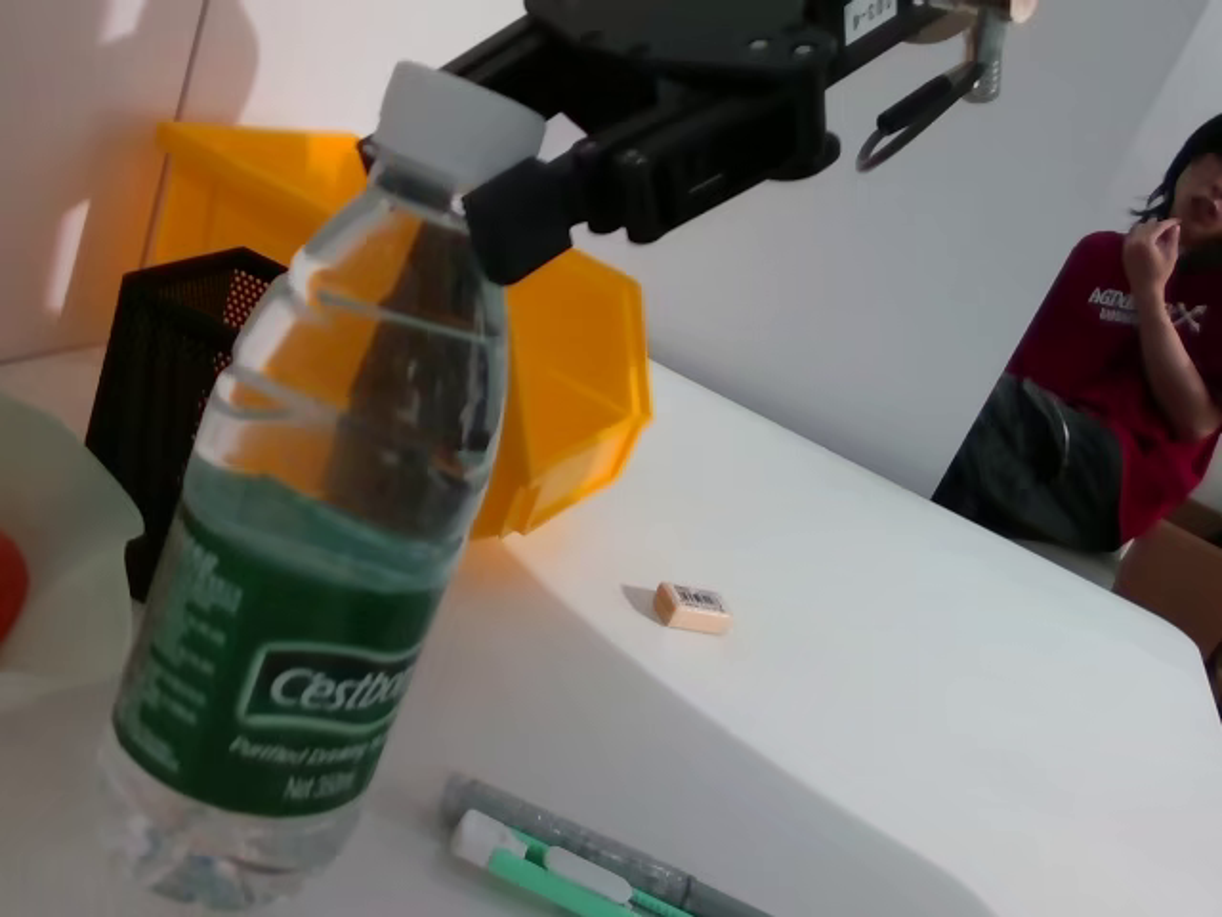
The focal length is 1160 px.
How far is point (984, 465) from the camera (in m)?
1.942
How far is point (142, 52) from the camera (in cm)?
49.1
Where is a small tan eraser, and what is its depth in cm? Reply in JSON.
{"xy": [690, 610], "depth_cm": 52.4}
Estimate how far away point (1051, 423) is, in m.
1.906
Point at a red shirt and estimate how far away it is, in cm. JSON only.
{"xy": [1079, 352], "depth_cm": 211.0}
